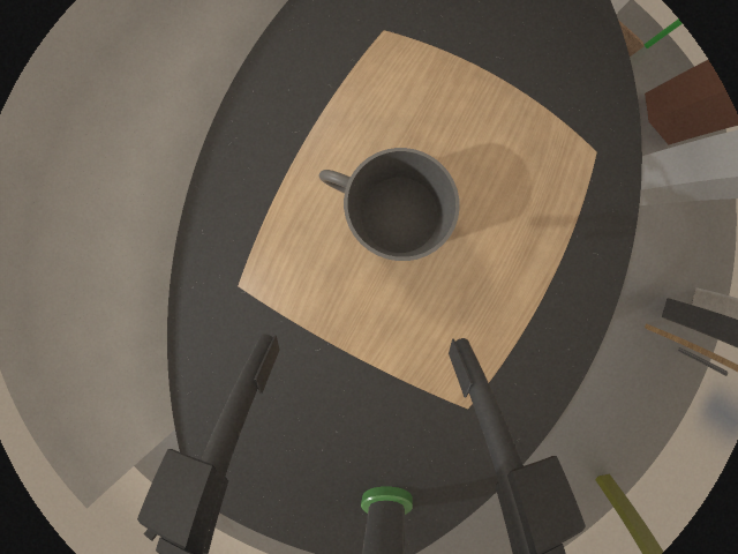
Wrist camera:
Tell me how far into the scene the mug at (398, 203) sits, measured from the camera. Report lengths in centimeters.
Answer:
That's 25.5 cm.
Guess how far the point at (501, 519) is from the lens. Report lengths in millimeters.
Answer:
Close to 1263 mm.
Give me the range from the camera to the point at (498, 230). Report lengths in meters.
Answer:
It's about 0.250 m away.
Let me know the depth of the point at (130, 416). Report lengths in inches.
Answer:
Maybe 16.2 in.
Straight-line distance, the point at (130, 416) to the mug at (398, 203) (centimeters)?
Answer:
About 88.5 cm, straight-line.
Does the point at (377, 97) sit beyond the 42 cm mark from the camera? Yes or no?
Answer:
no
